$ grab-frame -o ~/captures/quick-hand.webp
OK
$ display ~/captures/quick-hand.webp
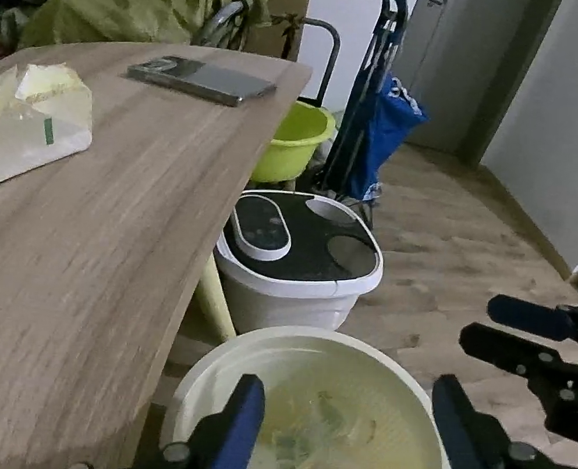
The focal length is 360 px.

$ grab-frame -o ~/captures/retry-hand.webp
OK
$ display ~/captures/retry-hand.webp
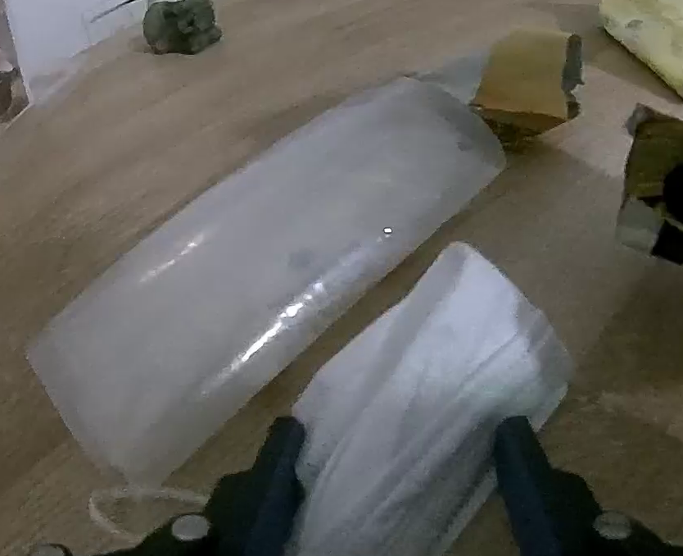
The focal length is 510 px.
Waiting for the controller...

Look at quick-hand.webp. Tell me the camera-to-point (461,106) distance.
2212 millimeters
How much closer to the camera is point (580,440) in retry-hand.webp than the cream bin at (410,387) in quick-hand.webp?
158 millimeters
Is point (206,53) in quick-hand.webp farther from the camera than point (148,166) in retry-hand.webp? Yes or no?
yes
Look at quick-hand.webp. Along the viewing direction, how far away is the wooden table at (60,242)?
162 millimeters
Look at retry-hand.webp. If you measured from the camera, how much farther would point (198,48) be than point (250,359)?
185 millimeters
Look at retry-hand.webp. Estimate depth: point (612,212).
175 millimeters
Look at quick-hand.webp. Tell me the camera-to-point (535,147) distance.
1812 millimeters
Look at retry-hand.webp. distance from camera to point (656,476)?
109 millimeters
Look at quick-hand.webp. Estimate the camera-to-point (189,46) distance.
482 millimeters
